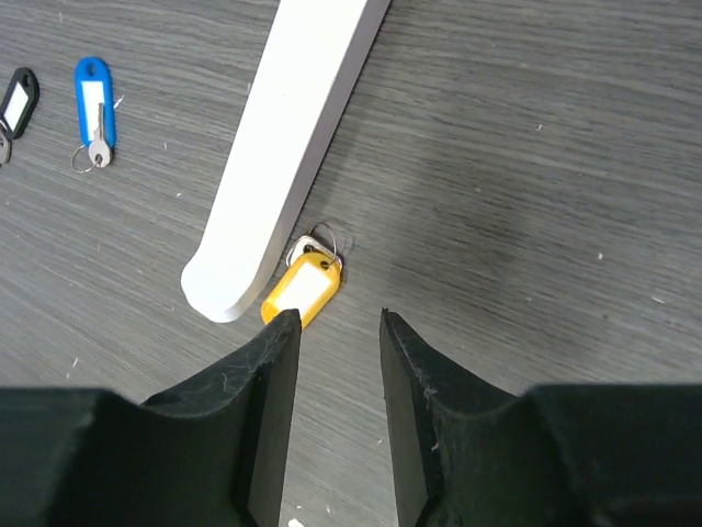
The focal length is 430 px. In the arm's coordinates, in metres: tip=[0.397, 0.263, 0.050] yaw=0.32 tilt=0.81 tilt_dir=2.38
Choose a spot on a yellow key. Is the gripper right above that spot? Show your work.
Yellow key: pixel (310, 282)
Spot straight below the gripper: (374, 299)
Gap right in the picture ≈ -0.026 m
Gap up in the picture ≈ 0.007 m
Picture right, in the arm's axes = (cos(yaw), sin(yaw)) = (cos(0.32), sin(0.32)) = (0.949, 0.315)
Picture up, in the arm's axes = (-sin(yaw), cos(yaw)) = (-0.315, 0.949)
Move = gap right · picture right + gap up · picture up = -0.026 · (0.949, 0.315) + 0.007 · (-0.315, 0.949) = (-0.027, -0.002) m
New position = tip + move = (0.397, 0.263) + (-0.027, -0.002) = (0.370, 0.261) m
Length of the move = √((-0.027)² + (-0.002)²) = 0.027 m
Lined up (within 0.02 m)? 0.027 ≥ 0.02, so no
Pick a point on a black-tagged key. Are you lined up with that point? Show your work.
Black-tagged key: pixel (20, 99)
Spot straight below the gripper: (374, 299)
Gap right in the picture ≈ -0.221 m
Gap up in the picture ≈ 0.096 m
Picture right, in the arm's axes = (cos(yaw), sin(yaw)) = (cos(0.32), sin(0.32)) = (0.949, 0.315)
Picture up, in the arm's axes = (-sin(yaw), cos(yaw)) = (-0.315, 0.949)
Move = gap right · picture right + gap up · picture up = -0.221 · (0.949, 0.315) + 0.096 · (-0.315, 0.949) = (-0.240, 0.021) m
New position = tip + move = (0.397, 0.263) + (-0.240, 0.021) = (0.157, 0.284) m
Length of the move = √((-0.240)² + 0.021²) = 0.241 m
Lined up (within 0.02 m)? 0.241 ≥ 0.02, so no
